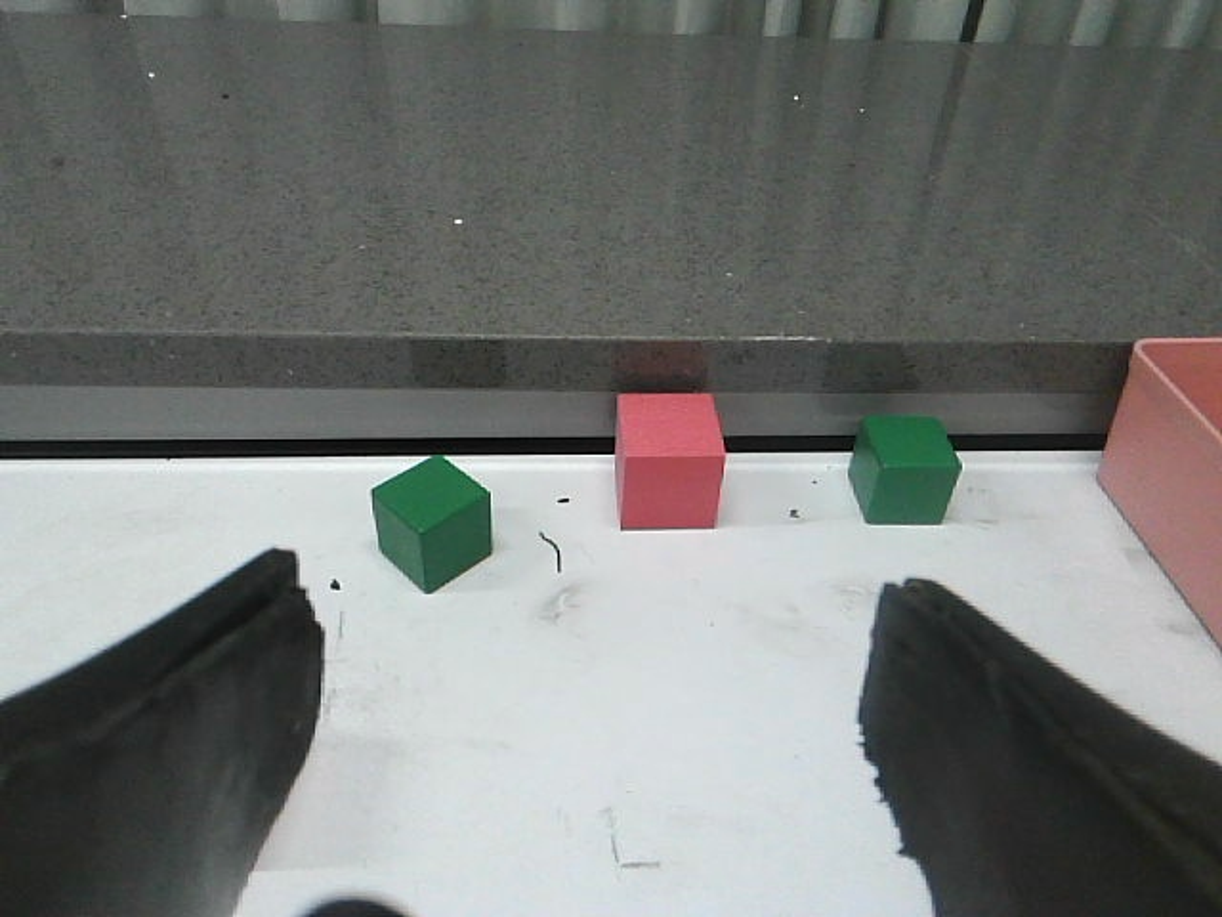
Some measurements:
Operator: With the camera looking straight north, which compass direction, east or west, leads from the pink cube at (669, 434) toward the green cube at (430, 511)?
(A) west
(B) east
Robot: (A) west
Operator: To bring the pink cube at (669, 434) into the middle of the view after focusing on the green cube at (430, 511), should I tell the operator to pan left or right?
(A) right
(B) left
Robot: (A) right
